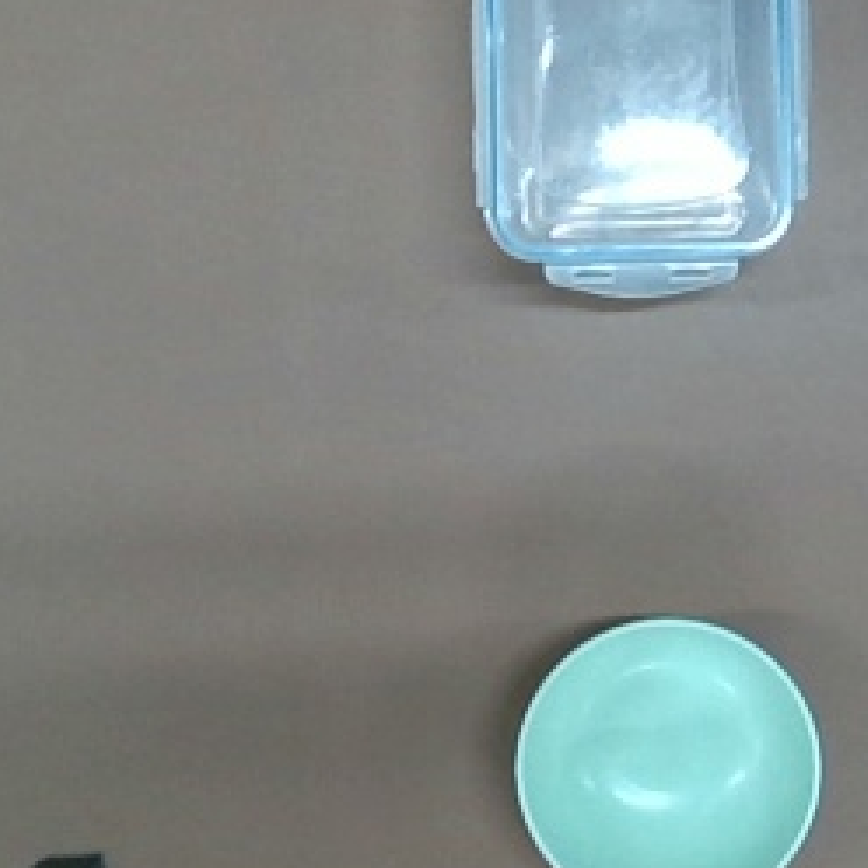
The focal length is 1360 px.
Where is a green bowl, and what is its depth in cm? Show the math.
Location: (666, 768)
Opposite edges: (516, 770), (820, 770)
Size in the image = 820 - 516 = 304 px
Real size ≈ 13.8 cm
Depth = focal length × real size / size in the image = 1360 × 13.8 / 304 = 61.7 cm
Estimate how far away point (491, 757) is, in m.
0.64
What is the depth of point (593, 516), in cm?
64.3
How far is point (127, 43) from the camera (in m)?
0.64
